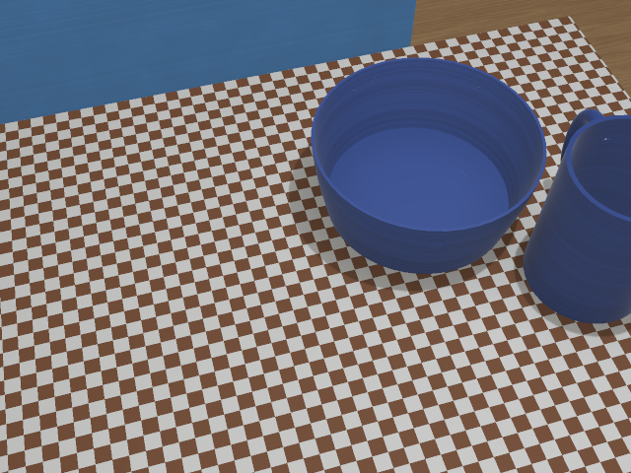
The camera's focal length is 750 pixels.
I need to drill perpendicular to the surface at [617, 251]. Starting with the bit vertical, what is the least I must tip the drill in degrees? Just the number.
90
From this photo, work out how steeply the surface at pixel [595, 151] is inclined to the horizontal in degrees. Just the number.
90
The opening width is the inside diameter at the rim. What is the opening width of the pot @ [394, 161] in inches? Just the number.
6.0
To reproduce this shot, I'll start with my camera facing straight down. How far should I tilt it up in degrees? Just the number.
35
